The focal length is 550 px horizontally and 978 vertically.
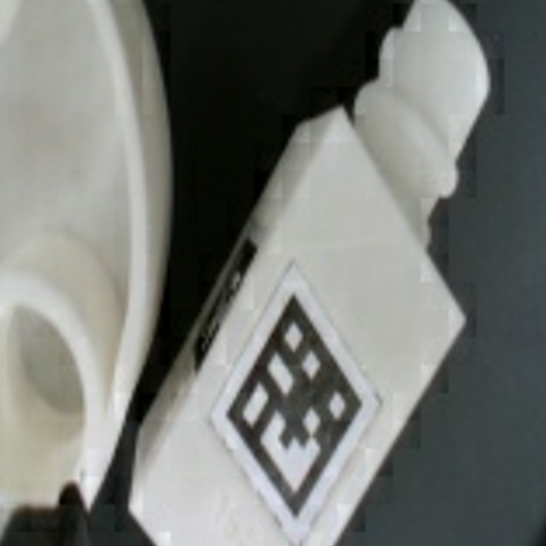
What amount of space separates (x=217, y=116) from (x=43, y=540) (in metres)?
0.078

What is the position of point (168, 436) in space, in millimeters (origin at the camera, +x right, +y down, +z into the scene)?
(-21, 19, 113)

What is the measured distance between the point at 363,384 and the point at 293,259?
21 mm

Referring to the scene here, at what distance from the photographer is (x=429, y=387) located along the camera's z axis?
0.149 meters

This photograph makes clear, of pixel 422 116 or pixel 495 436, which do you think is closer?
pixel 422 116

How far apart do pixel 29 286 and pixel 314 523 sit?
6.5 cm

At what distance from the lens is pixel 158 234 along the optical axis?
12.5 centimetres

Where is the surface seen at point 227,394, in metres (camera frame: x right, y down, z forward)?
(-0.009, 0.014, 0.112)

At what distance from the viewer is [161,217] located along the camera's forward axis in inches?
5.12

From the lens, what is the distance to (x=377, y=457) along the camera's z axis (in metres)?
0.115

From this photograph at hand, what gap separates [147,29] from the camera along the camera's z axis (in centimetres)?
13.1

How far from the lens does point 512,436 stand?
0.152 metres

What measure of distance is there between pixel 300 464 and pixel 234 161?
48mm

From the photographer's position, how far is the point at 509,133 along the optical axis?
139 millimetres

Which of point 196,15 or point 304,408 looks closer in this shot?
point 304,408

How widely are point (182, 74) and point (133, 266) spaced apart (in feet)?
0.123

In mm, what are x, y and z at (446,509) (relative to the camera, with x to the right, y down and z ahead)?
(49, 37, 155)

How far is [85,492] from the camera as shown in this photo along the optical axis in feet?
0.384

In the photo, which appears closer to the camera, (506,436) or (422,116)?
(422,116)

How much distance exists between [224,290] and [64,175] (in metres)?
0.043

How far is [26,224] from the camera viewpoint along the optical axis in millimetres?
135
